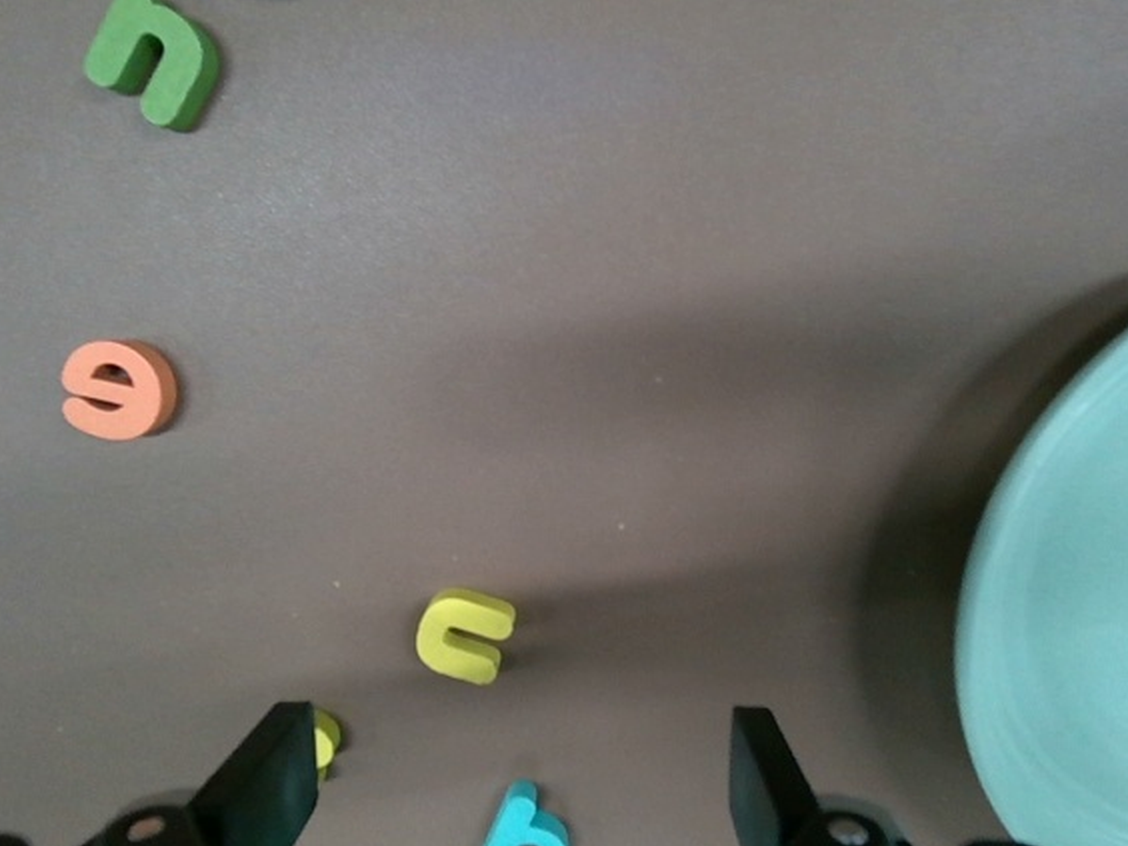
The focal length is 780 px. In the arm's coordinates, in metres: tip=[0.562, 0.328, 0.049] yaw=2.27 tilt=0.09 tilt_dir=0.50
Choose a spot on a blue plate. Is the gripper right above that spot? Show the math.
Blue plate: pixel (1089, 587)
Going straight down, the gripper lands at: (544, 622)
Offset right in the picture: about 0.148 m
Offset up in the picture: about 0.013 m
Picture right, in the arm's axes = (cos(yaw), sin(yaw)) = (cos(2.27), sin(2.27)) = (-0.644, 0.765)
Picture up, in the arm's axes = (-sin(yaw), cos(yaw)) = (-0.765, -0.644)
Move = offset right * picture right + offset up * picture up = 0.148 * (-0.644, 0.765) + 0.013 * (-0.765, -0.644) = (-0.105, 0.105) m
Goal = tip + move = (0.562, 0.328) + (-0.105, 0.105) = (0.457, 0.433) m
Length of the move = sqrt((-0.105)^2 + 0.105^2) = 0.148 m
Lined up (within 0.02 m)? 0.148 >= 0.02, so no
